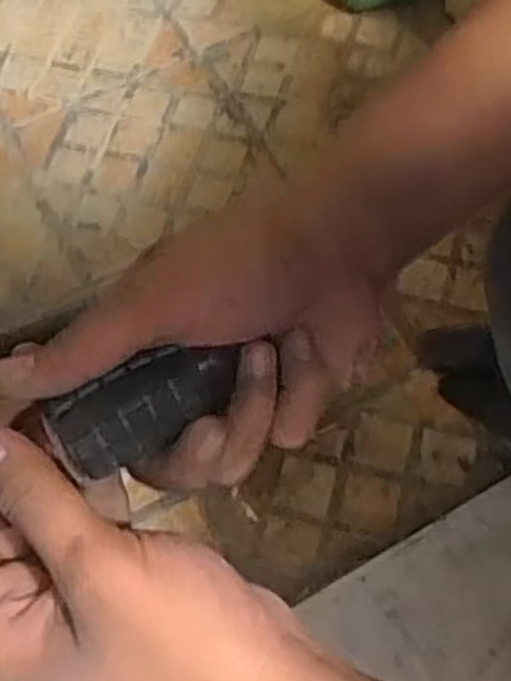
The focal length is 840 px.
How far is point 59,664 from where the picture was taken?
26.3 cm

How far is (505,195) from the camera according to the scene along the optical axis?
0.35m

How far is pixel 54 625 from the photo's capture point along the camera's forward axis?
0.27 metres

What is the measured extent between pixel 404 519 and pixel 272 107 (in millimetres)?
395

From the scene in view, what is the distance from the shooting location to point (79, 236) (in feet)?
2.30

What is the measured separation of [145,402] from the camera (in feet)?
0.95

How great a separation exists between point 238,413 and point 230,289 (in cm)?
4.6

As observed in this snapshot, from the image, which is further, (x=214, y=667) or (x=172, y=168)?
(x=172, y=168)

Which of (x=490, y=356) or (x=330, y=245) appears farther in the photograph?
(x=490, y=356)

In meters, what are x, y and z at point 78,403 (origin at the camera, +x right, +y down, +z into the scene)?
(-0.061, 0.021, 0.287)

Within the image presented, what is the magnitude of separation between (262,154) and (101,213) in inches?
5.90

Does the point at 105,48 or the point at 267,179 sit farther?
the point at 105,48

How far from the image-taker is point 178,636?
0.26 m

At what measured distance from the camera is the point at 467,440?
1.930ft

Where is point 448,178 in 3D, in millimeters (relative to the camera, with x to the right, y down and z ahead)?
(77, -65, 334)

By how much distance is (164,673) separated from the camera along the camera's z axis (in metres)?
0.26

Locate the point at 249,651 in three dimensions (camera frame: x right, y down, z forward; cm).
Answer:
(-0.2, 9.8, 26.6)

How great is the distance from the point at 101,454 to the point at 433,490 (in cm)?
34.2

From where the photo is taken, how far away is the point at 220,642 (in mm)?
262

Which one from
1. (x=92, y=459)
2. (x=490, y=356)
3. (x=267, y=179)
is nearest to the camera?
(x=92, y=459)

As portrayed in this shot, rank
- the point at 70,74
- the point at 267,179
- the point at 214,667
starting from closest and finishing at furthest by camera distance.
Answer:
1. the point at 214,667
2. the point at 267,179
3. the point at 70,74

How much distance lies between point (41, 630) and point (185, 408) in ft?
0.28

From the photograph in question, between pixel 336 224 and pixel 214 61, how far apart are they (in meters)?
0.55
